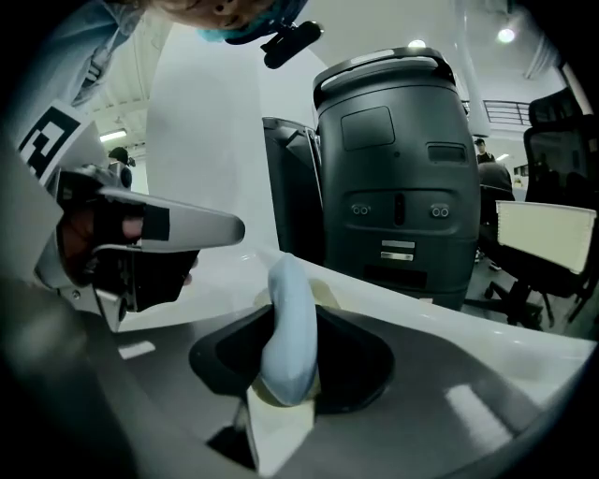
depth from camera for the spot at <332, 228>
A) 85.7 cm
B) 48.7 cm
B) 48.7 cm
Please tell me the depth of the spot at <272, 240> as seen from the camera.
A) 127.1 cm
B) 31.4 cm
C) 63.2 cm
B) 31.4 cm
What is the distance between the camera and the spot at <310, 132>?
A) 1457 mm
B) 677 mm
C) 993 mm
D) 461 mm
B) 677 mm
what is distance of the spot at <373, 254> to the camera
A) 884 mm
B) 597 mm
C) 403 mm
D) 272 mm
C) 403 mm
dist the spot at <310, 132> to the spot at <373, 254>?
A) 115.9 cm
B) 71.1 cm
B) 71.1 cm
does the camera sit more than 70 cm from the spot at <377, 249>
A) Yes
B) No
B) No
